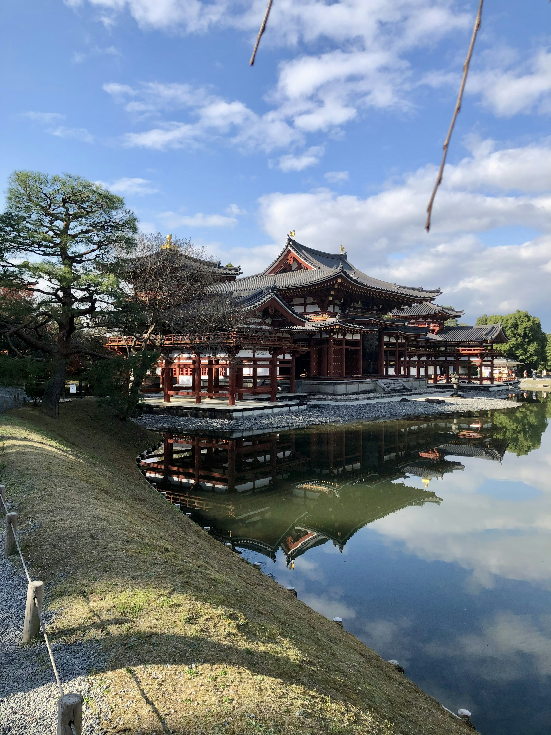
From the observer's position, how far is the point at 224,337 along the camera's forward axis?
21.2 m

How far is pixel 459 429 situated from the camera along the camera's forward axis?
2195 cm

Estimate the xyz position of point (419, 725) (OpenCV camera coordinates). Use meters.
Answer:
(1.21, 3.02, 3.71)

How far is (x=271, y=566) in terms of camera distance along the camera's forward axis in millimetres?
7766

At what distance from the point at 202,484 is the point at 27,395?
32.4 ft

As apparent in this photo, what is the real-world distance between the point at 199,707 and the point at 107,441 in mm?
13131

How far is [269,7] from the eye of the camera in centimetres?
154

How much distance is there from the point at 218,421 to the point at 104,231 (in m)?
9.63

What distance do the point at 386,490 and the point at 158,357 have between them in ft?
31.9

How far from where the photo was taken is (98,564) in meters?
4.87

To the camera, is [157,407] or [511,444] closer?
[511,444]

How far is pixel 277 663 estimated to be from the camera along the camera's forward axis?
371 cm

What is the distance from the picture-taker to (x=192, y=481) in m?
12.3

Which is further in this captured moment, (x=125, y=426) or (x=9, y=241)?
(x=125, y=426)

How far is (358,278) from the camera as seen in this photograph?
3738cm

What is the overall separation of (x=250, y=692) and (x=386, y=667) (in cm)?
247

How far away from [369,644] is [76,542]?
3.89m

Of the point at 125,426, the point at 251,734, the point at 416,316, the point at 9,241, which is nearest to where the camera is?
the point at 251,734

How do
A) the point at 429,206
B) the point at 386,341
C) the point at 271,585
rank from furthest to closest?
the point at 386,341, the point at 271,585, the point at 429,206

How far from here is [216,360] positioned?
23531mm

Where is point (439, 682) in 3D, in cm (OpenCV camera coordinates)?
(186, 356, 496)

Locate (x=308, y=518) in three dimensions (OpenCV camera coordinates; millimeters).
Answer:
(739, 3381, 9805)
